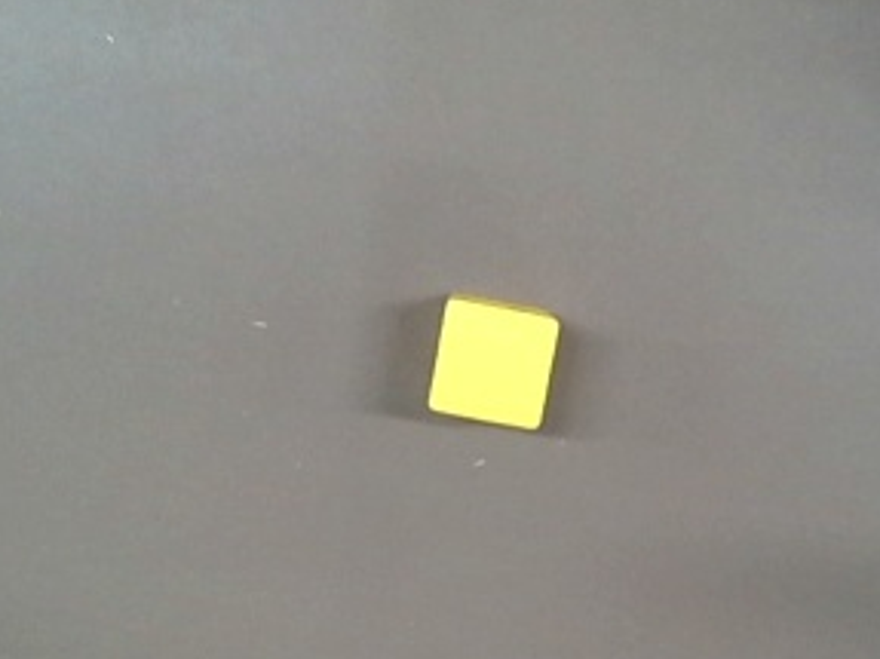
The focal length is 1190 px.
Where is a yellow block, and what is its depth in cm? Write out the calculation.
Location: (495, 354)
Edge pixels: (482, 422), (505, 304)
Size in the image = sqrt((505 - 482)**2 + (422 - 304)**2) = 120 px
Real size ~ 5.2 cm
Distance from the camera = focal length * real size / size in the image = 1190 * 5.2 / 120 = 51.6 cm
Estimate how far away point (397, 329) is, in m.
0.561
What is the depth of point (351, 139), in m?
0.544
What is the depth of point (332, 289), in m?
0.557
